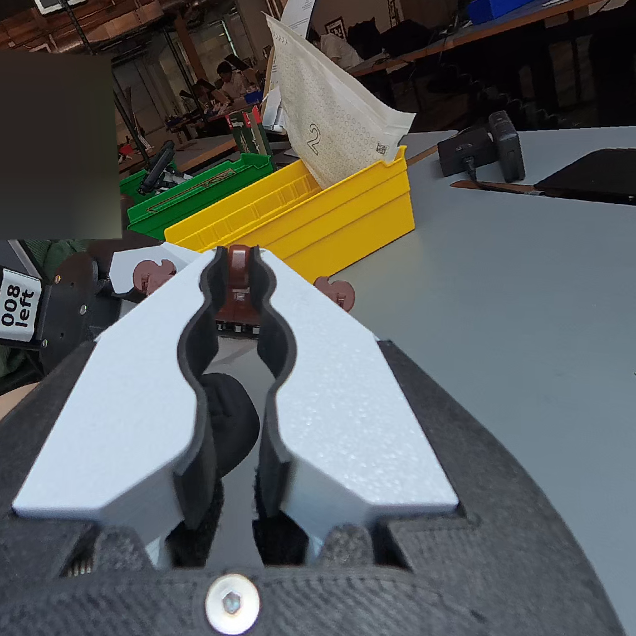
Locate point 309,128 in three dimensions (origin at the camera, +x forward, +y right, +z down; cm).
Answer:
(58.4, -1.7, -25.2)

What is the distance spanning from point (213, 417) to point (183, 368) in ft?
0.953

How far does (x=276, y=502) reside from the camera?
0.077 meters

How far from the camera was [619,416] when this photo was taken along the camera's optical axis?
284 mm

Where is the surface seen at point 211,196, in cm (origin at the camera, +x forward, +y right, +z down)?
(74.7, -19.1, -21.3)

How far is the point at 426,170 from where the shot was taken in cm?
74.8

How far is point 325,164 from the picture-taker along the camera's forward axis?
0.592 metres

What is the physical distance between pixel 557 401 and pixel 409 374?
0.246 meters

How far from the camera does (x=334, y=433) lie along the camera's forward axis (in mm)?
78

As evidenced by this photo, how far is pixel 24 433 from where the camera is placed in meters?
0.069

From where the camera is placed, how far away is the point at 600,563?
22.6 cm

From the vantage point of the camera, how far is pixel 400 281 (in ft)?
1.584

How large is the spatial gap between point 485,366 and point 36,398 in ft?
1.041

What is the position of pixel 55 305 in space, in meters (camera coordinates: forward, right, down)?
(0.247, -0.160, -0.008)

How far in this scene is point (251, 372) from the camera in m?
0.435
